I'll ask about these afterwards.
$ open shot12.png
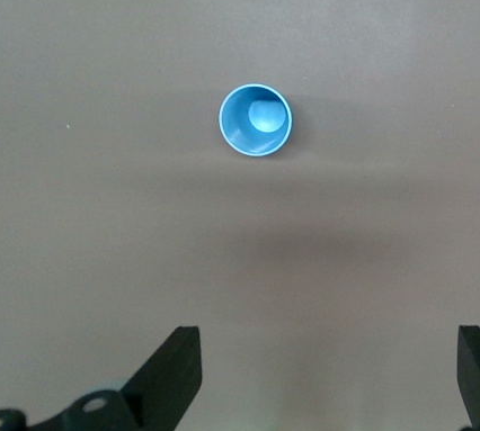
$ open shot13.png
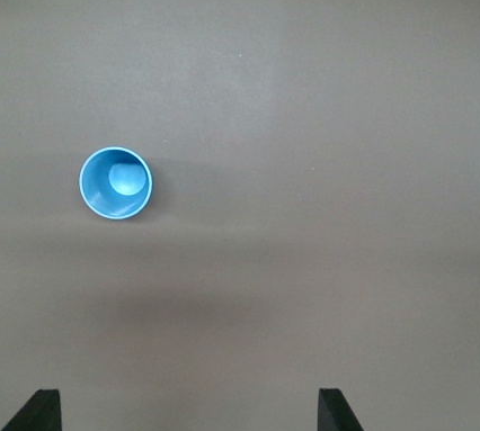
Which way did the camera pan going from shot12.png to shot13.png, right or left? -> right
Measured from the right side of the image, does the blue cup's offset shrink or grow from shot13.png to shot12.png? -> shrink
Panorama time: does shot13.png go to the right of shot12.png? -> yes
